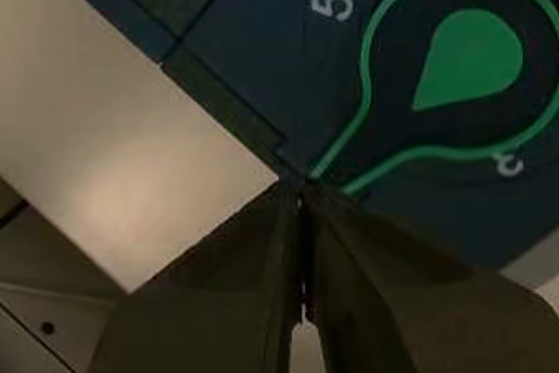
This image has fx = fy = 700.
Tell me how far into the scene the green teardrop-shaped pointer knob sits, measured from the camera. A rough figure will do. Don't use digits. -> six inches
